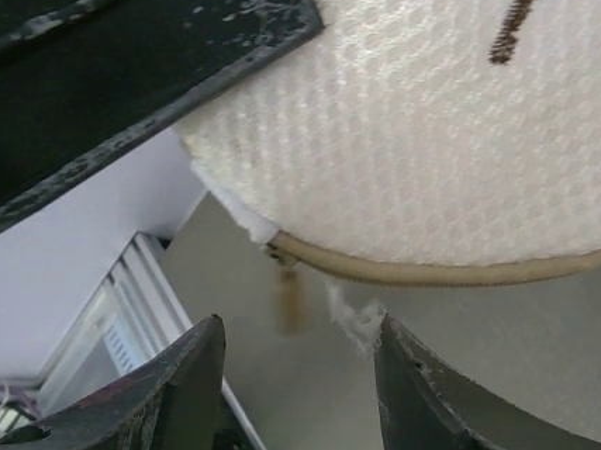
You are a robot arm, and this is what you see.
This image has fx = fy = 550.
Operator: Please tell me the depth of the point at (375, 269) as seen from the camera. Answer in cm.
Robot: Its depth is about 11.7 cm.
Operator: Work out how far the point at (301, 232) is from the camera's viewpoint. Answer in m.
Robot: 0.118 m.
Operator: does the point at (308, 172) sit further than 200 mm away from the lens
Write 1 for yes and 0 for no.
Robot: 0
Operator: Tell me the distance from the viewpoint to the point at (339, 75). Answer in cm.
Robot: 11.0 cm from the camera.
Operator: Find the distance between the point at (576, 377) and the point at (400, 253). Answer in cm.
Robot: About 32.0 cm.
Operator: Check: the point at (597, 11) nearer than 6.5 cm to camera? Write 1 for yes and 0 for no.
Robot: 0
